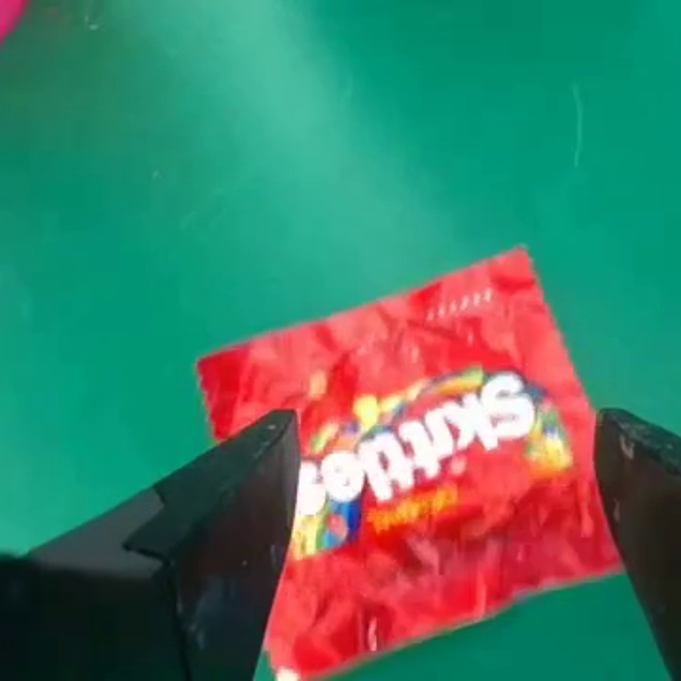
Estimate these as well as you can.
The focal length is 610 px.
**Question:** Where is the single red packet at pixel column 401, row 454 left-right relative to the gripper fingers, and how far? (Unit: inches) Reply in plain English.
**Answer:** Roughly 0.3 in to the left.

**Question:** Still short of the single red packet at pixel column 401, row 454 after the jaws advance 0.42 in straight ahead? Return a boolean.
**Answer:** True

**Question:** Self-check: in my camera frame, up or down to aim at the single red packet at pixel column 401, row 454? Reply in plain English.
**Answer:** That's a move down.

